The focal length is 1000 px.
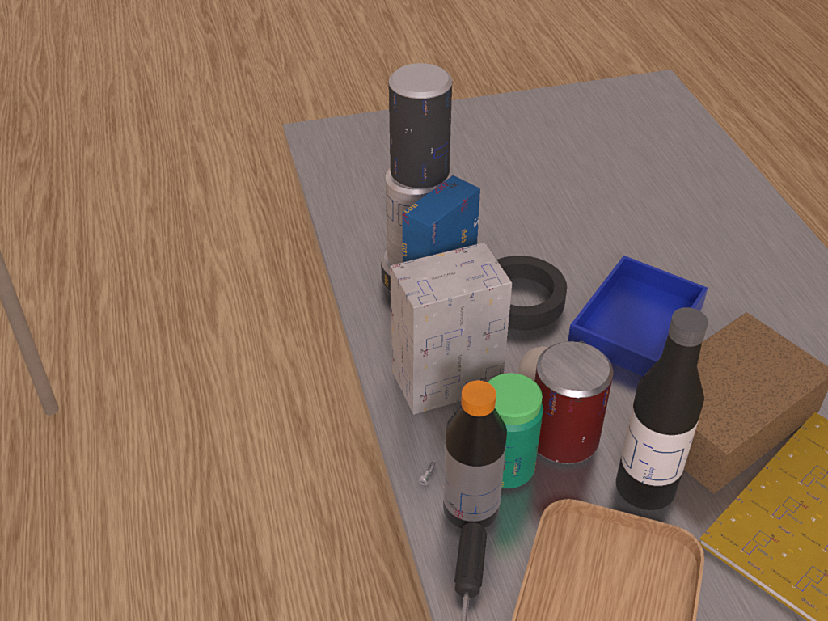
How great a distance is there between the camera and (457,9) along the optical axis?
10.447 feet

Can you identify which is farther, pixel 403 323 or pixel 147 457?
pixel 147 457

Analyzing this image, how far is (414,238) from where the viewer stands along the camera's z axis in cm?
104.1

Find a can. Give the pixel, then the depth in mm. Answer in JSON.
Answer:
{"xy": [572, 400], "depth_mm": 949}

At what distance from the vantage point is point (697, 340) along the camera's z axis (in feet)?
2.753

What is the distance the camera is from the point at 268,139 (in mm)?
2651

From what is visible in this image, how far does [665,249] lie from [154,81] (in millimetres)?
2007

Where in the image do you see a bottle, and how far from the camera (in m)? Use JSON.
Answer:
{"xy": [664, 417], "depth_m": 0.886}

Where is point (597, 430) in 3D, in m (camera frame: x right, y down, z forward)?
(0.184, 0.120, 0.997)

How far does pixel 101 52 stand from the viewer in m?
2.985

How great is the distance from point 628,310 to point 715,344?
5.77 inches

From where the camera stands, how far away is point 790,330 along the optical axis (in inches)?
45.71

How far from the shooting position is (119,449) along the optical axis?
6.219 ft

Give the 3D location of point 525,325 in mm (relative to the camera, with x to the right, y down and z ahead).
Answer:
(129, 17, 1155)

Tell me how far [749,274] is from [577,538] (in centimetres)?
46.2

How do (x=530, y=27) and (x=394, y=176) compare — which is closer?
(x=394, y=176)

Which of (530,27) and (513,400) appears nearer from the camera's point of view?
(513,400)

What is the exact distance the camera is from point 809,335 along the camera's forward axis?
3.787 ft

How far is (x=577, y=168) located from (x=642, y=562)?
0.632 metres
